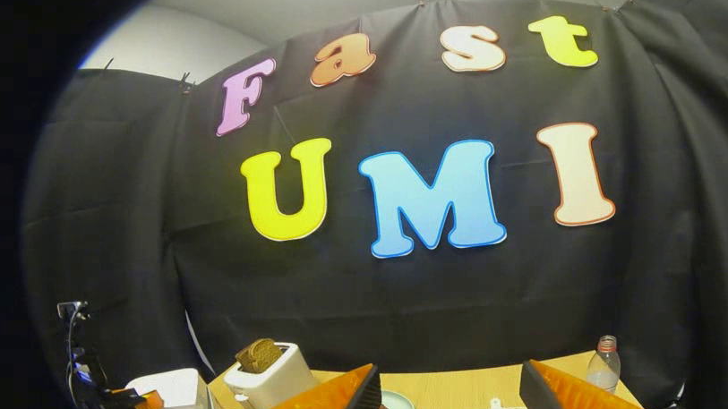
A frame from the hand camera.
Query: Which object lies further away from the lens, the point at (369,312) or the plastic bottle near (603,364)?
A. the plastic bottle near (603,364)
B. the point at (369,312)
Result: B.
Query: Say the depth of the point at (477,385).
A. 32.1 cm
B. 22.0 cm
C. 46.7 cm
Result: C.
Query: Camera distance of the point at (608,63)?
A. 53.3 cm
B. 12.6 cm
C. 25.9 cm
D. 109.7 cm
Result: A.
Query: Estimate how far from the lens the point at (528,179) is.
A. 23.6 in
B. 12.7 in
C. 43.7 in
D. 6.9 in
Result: A.
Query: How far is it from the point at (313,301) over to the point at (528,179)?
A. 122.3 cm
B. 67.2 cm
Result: B.
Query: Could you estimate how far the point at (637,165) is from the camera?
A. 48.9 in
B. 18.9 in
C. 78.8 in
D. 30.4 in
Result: B.
